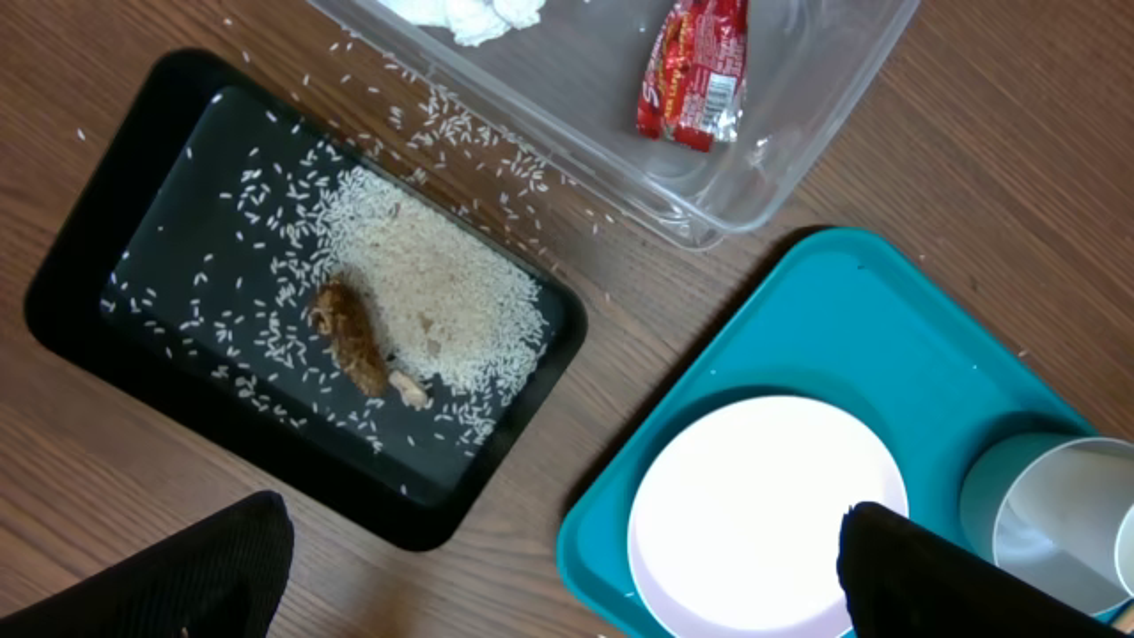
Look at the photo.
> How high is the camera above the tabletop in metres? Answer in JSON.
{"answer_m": 0.364}
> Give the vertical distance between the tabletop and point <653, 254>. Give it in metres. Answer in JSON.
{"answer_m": 0.000}
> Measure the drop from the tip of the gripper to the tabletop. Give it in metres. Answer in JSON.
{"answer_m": 0.275}
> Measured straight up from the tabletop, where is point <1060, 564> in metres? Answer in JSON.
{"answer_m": 0.026}
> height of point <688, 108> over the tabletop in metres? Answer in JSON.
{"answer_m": 0.023}
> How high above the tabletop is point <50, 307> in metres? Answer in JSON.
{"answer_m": 0.018}
